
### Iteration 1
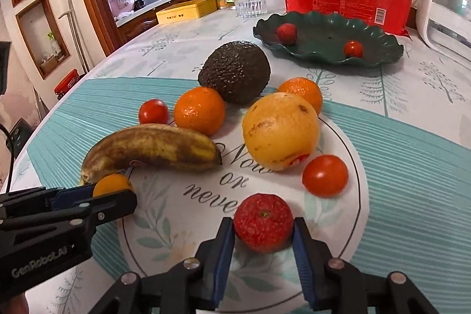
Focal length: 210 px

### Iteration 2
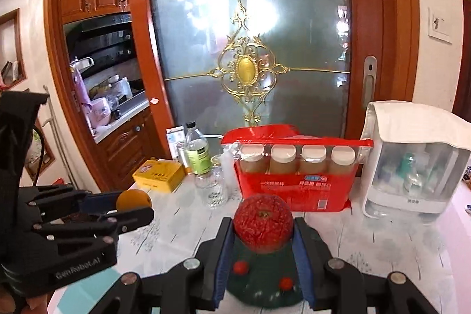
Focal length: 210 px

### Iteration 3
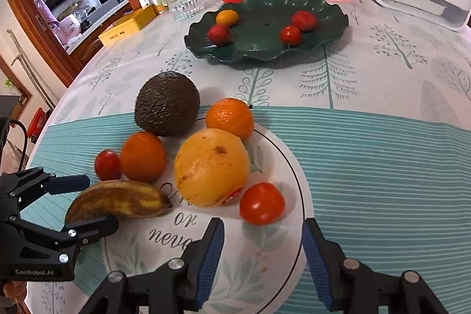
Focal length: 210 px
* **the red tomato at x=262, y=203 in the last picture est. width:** 0.030 metres
